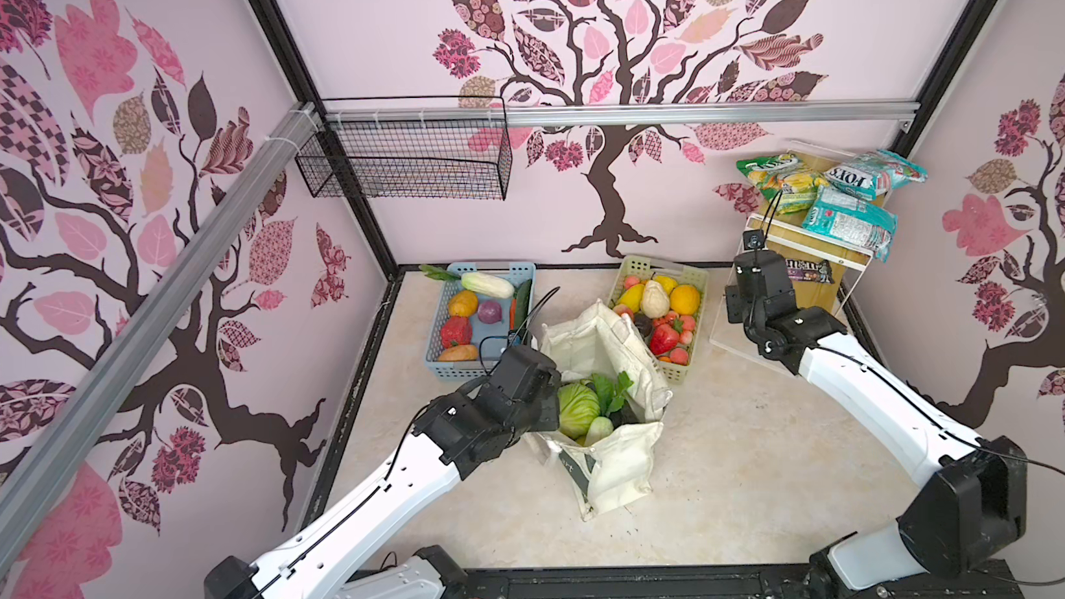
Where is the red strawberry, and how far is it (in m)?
(664, 338), 1.037 m
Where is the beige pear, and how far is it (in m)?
(655, 305), 1.051 m
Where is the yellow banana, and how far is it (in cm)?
(631, 297), 109.6 cm
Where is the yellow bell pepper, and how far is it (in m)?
(465, 303), 1.082 m
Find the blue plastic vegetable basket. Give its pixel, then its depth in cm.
(479, 313), 109.4 cm
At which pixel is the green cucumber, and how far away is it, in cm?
(522, 299), 107.0 cm
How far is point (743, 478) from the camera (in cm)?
88.6
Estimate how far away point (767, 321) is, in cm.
62.2
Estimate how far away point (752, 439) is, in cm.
93.6
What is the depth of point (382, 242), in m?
1.175
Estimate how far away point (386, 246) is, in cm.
119.4
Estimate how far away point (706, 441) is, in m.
0.934
